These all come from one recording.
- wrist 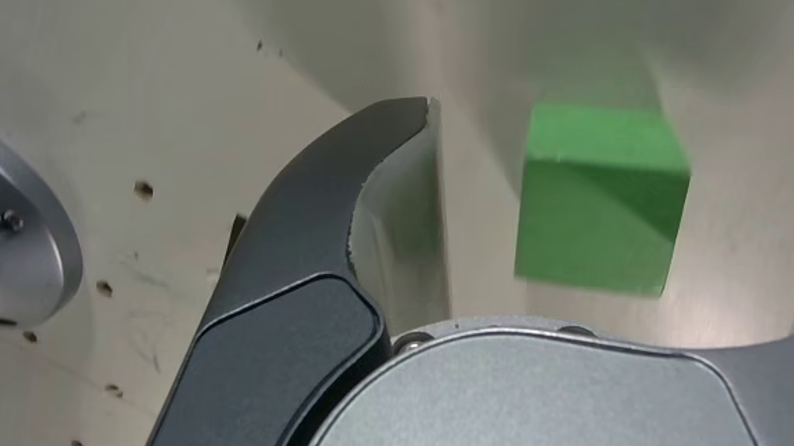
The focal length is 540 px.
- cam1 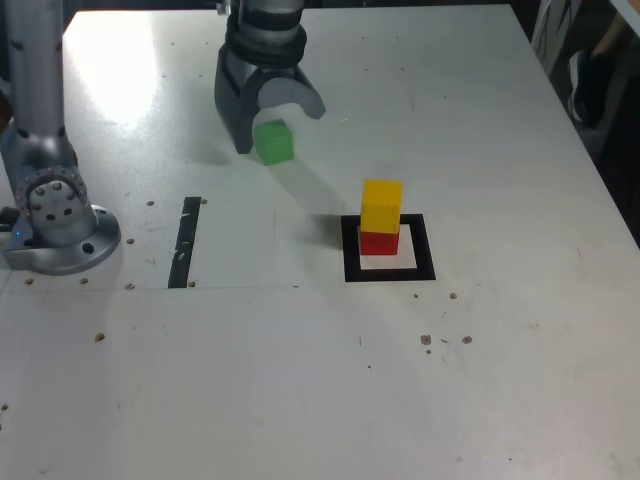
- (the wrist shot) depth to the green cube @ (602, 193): 13.7 cm
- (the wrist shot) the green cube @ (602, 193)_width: 4.0 cm
